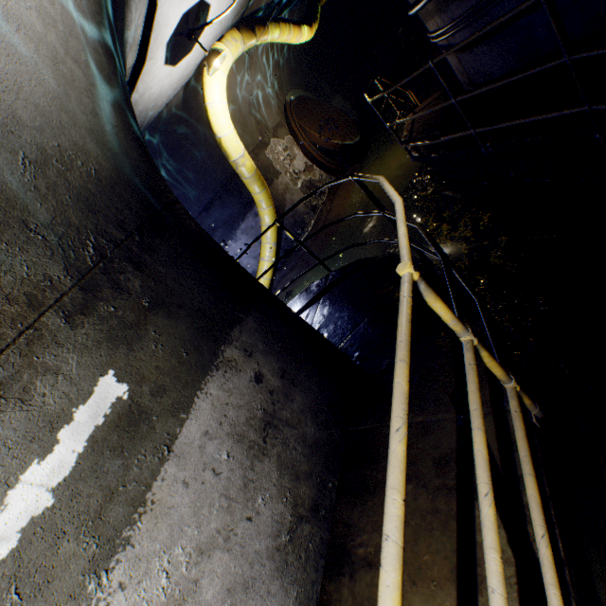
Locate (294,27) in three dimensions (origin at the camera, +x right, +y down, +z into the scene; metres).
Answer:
(-0.21, -6.29, 6.93)

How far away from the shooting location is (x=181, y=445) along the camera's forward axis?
5.67 feet

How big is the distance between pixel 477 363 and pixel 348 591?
1.67m

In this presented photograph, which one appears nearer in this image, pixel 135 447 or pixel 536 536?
pixel 536 536

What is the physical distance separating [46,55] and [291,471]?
284cm

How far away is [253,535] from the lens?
1.82 meters

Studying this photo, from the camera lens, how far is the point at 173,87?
5.22 meters

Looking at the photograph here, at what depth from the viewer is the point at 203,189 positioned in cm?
742

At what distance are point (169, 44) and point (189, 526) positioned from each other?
17.8 feet

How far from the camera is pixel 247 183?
675cm

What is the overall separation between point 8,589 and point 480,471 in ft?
5.94

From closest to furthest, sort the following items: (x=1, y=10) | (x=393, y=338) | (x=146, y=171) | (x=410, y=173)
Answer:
(x=1, y=10), (x=146, y=171), (x=393, y=338), (x=410, y=173)

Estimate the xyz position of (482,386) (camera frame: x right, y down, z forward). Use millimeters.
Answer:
(1194, 557, 2016)

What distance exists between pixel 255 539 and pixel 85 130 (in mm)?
2616

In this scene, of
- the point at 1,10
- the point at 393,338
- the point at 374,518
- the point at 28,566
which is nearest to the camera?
the point at 28,566

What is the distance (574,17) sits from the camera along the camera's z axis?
334 centimetres

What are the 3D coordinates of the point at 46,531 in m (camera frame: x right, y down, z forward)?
(-1.06, 0.95, 1.26)

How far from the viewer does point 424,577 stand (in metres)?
1.62

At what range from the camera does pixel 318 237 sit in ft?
28.7

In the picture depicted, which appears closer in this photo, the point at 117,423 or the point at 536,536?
the point at 536,536

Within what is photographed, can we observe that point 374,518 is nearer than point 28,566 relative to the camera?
No

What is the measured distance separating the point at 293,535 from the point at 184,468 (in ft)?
2.95

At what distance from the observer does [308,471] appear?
7.37 feet
